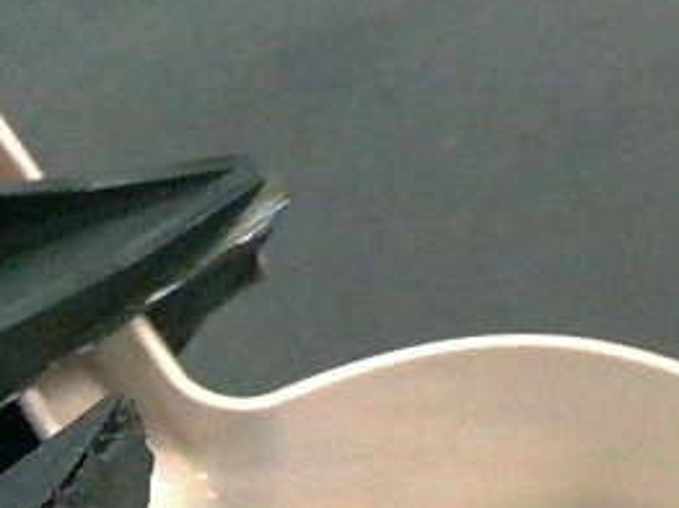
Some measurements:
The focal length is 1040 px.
### what is the distance from camera to the point at 286,37 minus the distance to the point at 470,439
(Unit: cm) Tell me briefly.
Just about 49.0 centimeters.

### Which one is closer to the lens, the point at 566,226 or the point at 529,392, in this image? Tell me briefly.
Looks like the point at 529,392.

### Depth estimate for the point at 537,410, please. (Unit: cm) Answer in a sentence.
That's 23.2 centimeters.

### Depth estimate for the point at 138,431, please. (Unit: cm) Answer in a sentence.
I'd say 10.4 centimeters.

### distance camera the point at 441,501
(Unit: cm) Tell me briefly.
Looks like 24.8 centimeters.

